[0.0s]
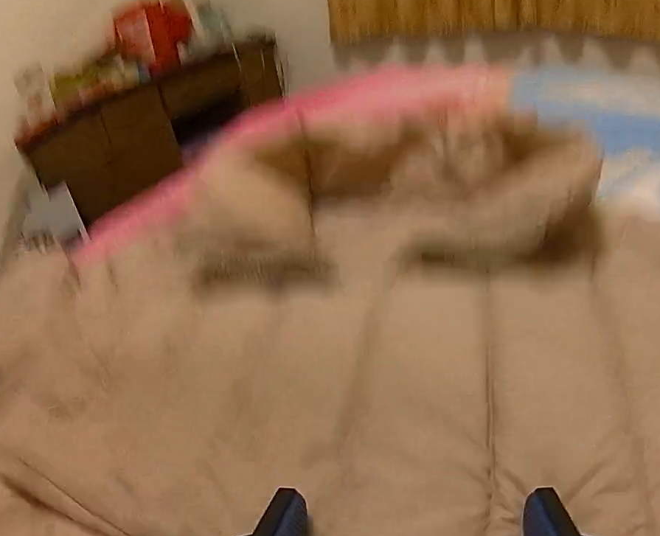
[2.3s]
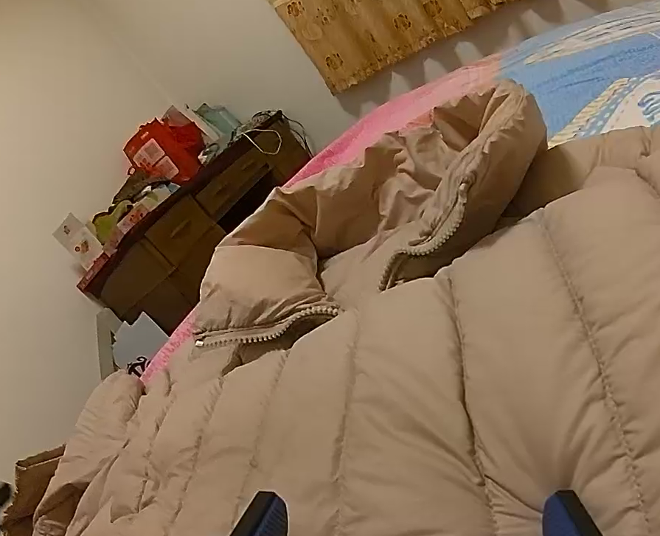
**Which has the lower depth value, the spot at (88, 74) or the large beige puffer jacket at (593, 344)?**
the large beige puffer jacket at (593, 344)

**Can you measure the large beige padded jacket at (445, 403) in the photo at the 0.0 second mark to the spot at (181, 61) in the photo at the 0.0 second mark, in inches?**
84 inches

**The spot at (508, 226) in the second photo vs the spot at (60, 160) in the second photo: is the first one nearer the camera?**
yes

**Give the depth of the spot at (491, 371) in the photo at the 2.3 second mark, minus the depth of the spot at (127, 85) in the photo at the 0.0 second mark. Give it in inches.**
-48 inches

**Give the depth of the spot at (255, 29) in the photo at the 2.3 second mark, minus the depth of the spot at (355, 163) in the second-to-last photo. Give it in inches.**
65 inches

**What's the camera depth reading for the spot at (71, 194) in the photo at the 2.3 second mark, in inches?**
72 inches

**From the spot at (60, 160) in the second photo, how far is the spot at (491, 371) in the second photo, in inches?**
88 inches

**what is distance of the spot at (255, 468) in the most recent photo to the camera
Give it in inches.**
7 inches

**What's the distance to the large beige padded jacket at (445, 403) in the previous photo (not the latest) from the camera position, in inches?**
6 inches

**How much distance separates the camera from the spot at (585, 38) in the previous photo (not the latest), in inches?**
58 inches

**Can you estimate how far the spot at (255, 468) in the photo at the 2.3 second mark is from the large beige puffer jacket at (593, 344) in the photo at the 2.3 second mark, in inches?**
6 inches

